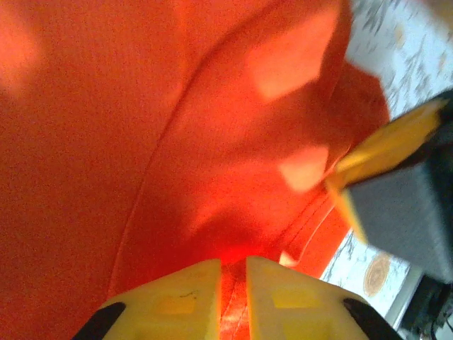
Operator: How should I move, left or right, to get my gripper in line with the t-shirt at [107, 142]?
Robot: Left
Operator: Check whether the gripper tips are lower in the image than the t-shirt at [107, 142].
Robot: Yes
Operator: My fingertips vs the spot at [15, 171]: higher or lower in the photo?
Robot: Lower
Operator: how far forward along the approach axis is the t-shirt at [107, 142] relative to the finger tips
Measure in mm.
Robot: 24mm
